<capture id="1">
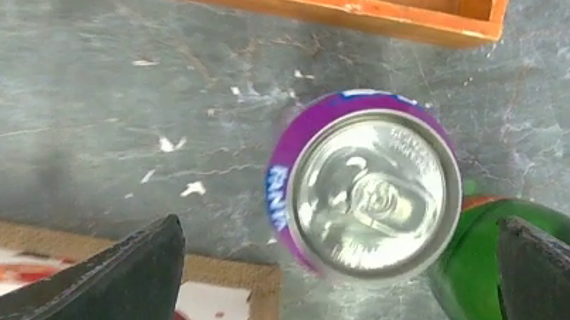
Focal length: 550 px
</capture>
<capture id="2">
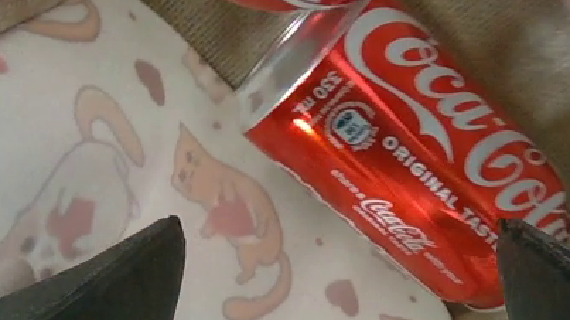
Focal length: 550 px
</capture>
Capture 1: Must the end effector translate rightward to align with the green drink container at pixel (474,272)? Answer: Yes
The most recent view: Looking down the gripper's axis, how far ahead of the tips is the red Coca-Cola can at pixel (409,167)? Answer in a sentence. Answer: Only counting the approach direction, the red Coca-Cola can at pixel (409,167) is forward of the fingertip plane by 2.3 cm.
